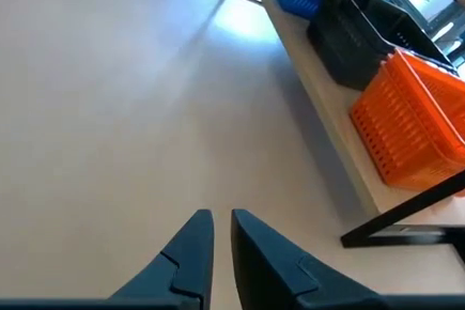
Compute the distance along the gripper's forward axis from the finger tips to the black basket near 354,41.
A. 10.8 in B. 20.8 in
A

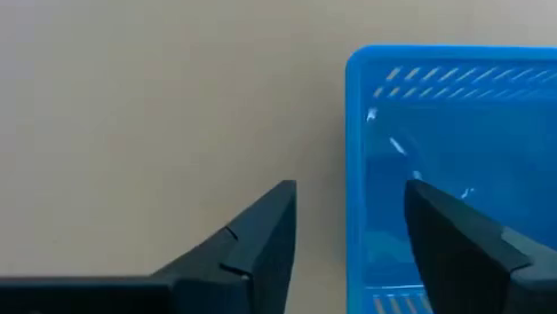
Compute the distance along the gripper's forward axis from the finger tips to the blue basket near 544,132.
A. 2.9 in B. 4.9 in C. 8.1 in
A

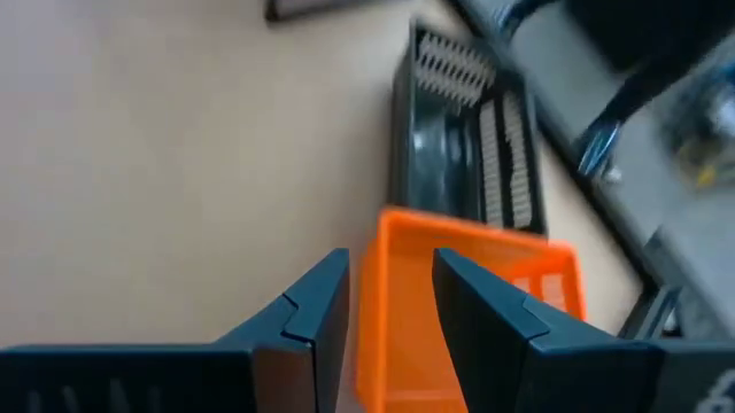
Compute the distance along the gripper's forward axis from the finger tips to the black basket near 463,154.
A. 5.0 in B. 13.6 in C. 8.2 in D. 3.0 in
C

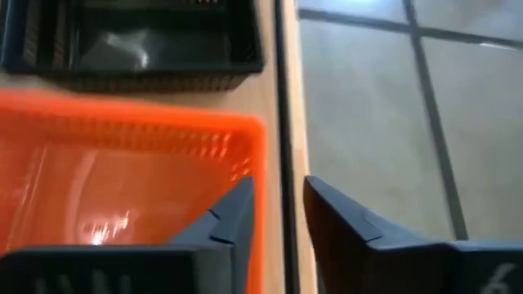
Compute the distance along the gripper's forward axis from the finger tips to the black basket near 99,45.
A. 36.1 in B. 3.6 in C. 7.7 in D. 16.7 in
C

